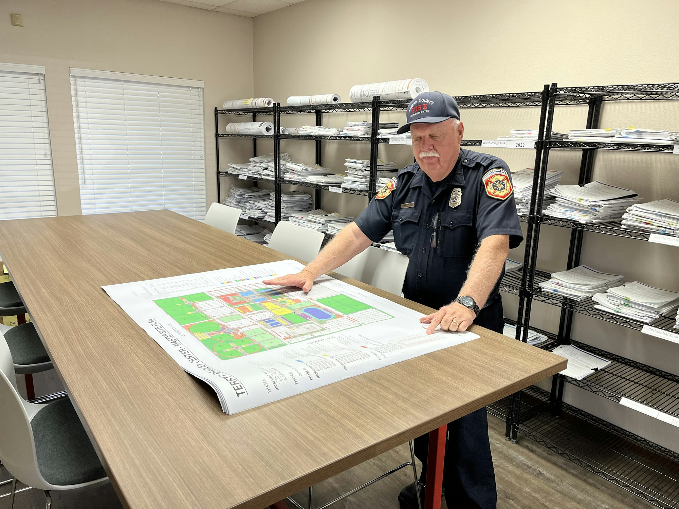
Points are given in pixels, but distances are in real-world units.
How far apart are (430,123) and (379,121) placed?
2142mm

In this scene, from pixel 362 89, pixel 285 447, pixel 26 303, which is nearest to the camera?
pixel 285 447

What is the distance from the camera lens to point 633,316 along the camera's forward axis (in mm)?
2084

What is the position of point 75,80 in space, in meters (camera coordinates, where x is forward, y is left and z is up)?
(4.24, 2.28, 1.51)

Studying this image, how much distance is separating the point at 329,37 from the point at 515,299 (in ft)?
8.80

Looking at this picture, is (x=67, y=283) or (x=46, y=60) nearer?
(x=67, y=283)

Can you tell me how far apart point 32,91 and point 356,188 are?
2.87m

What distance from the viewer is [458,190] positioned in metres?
1.77

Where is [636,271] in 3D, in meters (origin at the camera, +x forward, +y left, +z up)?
(2.41, -1.46, -0.09)

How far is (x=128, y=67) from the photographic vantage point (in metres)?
4.46

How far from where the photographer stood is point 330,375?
1077 mm

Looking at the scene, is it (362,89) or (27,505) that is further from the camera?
(362,89)

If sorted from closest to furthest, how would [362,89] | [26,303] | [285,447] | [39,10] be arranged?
[285,447]
[26,303]
[362,89]
[39,10]

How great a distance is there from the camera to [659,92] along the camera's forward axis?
1.96 metres

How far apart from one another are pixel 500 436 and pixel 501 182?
1.50m

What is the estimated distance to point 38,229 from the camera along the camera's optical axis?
2.72m

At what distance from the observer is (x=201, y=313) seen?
4.65ft

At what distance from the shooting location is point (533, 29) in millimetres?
2660

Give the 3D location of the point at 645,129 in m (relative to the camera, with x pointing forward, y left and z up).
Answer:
(2.19, -1.37, 0.56)

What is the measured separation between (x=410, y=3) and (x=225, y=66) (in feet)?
7.70

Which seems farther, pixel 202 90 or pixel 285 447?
pixel 202 90

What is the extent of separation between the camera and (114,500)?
198 cm

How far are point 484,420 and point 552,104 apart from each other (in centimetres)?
144
